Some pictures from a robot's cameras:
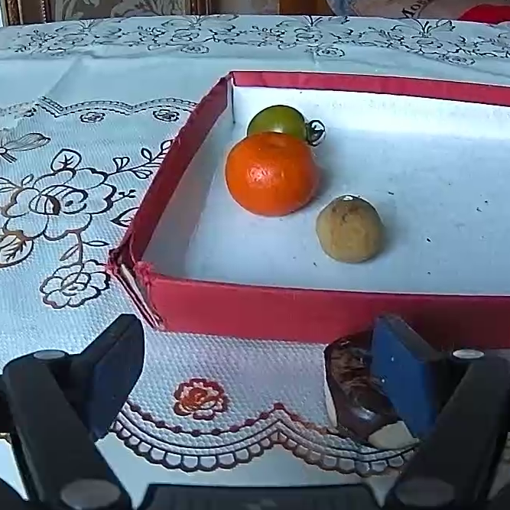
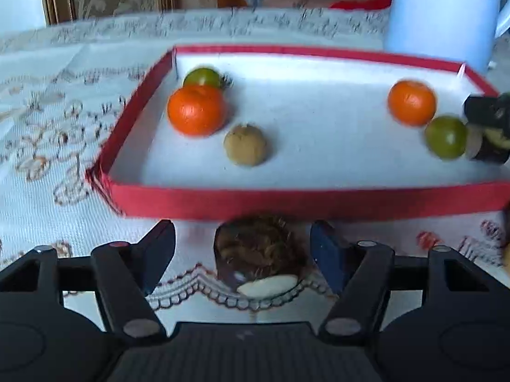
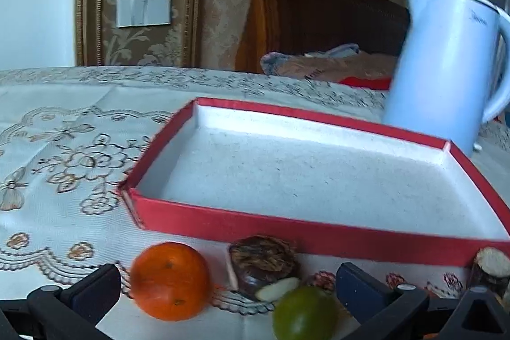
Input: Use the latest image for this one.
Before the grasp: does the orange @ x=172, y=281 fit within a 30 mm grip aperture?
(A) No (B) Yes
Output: A
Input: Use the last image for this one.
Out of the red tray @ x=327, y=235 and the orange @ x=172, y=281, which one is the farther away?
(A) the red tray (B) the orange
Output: A
